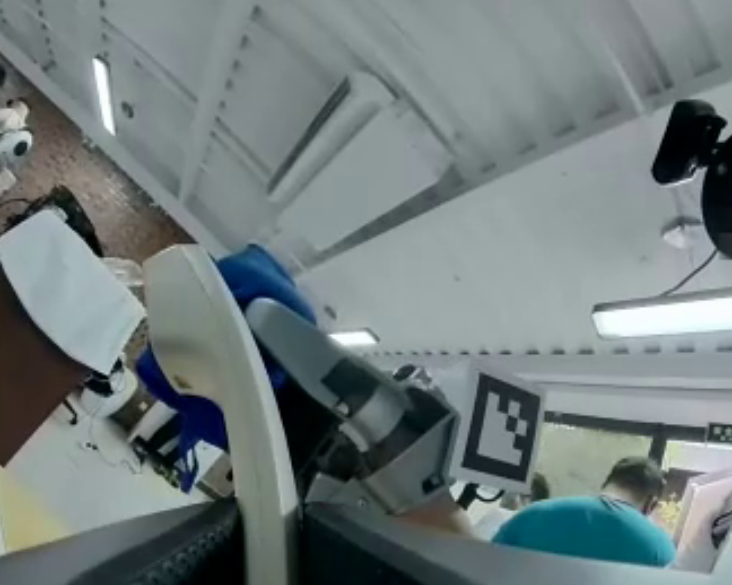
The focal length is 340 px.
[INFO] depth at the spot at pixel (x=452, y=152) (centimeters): 212.4
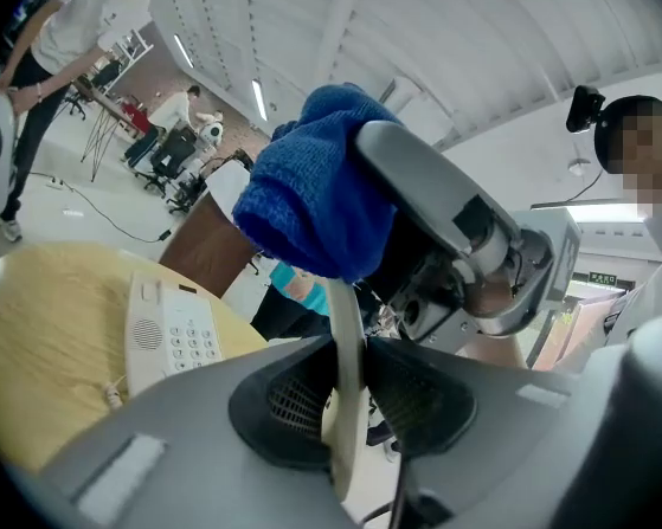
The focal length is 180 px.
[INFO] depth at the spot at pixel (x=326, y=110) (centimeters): 8.5
